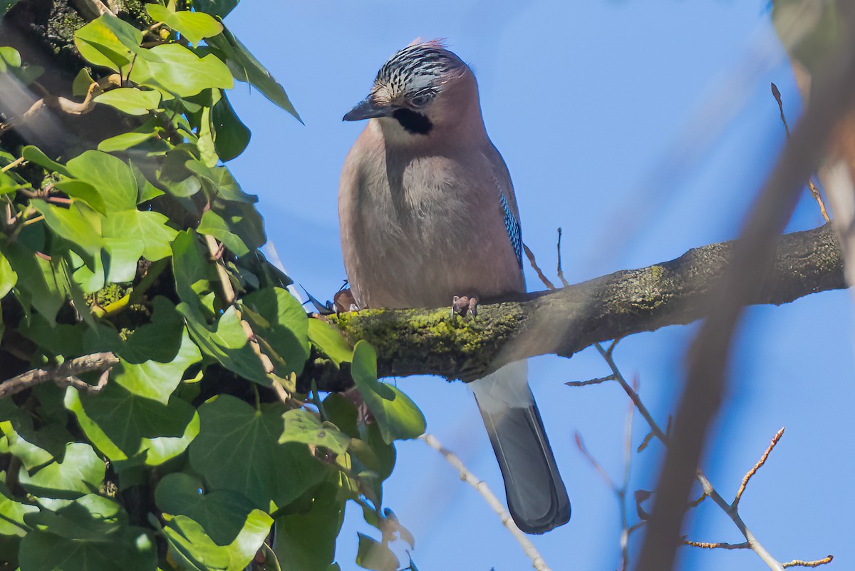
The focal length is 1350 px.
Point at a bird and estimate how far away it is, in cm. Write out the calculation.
Pixel: (444, 242)
Endpoints: (390, 57), (540, 532)
Size in pixels = √((540 − 390)² + (532 − 57)²) = 498 px
Actual size ≈ 33.9 cm
Distance from the camera = focal length × actual size / size in pixels = 1350 × 33.9 / 498 = 91.9 cm
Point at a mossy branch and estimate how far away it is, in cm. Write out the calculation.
Pixel: (573, 314)
Endpoints: (308, 369), (838, 258)
Size in pixels = √((838 − 308)² + (369 − 258)²) = 541 px
Actual size ≈ 30.1 cm
Distance from the camera = focal length × actual size / size in pixels = 1350 × 30.1 / 541 = 75.1 cm
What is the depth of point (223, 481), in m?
0.603
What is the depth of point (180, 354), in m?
0.607
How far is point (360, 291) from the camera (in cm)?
92.7
